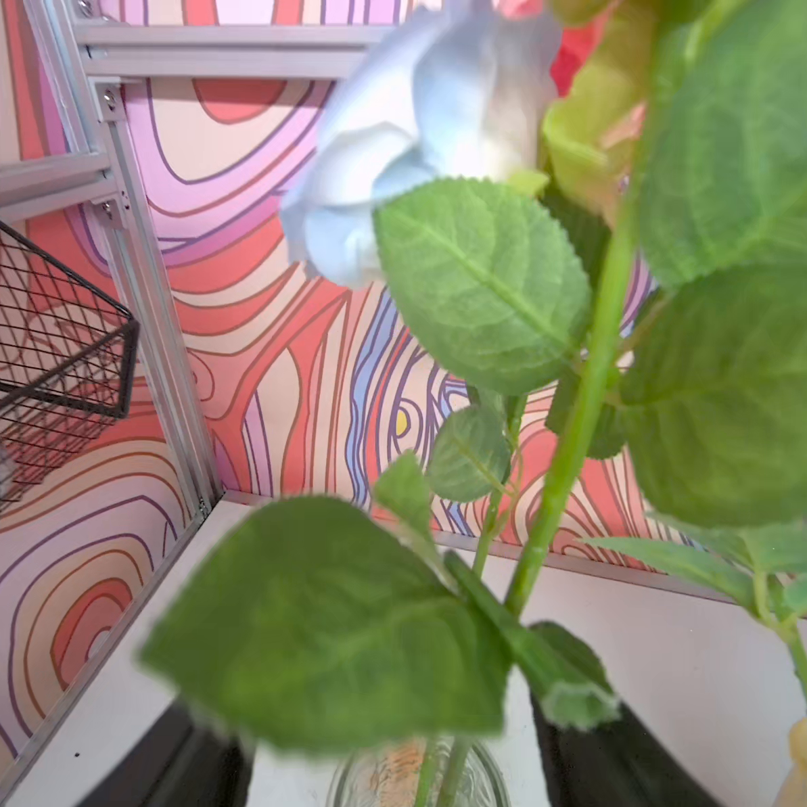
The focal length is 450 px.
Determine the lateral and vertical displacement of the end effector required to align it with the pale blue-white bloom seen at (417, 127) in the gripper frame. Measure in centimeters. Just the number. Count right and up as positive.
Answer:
[0.4, 9.2]
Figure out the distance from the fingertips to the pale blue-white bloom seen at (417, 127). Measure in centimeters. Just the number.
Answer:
9.5
